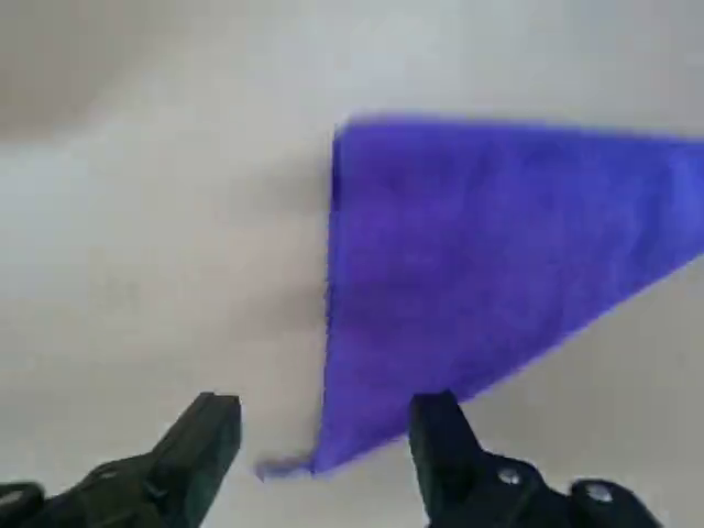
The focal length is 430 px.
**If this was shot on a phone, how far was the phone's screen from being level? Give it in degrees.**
about 21°

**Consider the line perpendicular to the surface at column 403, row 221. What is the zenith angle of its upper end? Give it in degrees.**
about 2°

